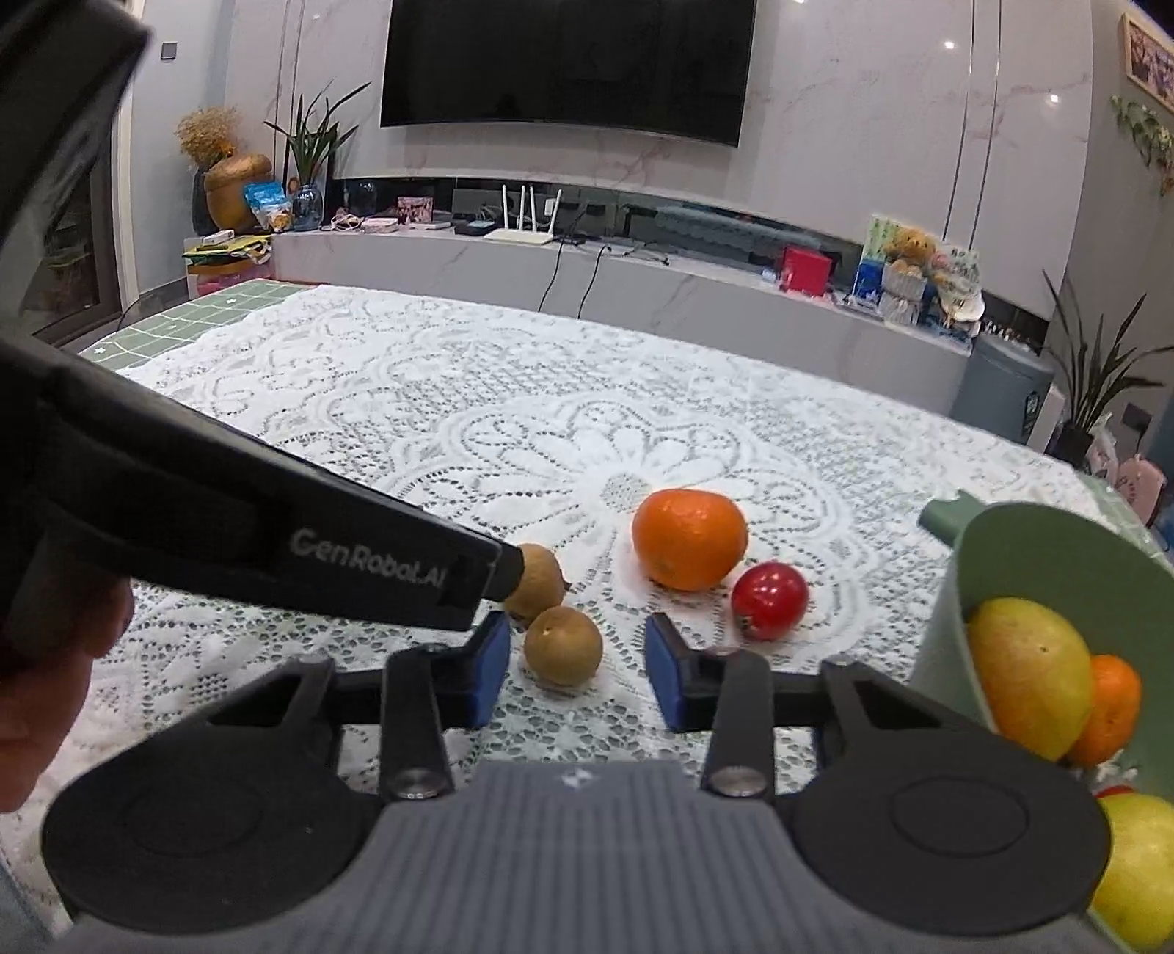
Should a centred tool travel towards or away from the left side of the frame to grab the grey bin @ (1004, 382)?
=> away from
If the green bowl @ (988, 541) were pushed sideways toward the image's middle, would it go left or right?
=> left
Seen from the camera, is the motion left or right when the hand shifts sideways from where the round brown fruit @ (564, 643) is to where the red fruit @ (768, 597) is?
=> right
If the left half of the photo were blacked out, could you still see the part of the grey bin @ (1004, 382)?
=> yes
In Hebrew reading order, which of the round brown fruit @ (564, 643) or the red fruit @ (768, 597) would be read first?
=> the red fruit
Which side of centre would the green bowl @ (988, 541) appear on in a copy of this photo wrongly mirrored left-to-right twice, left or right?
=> right
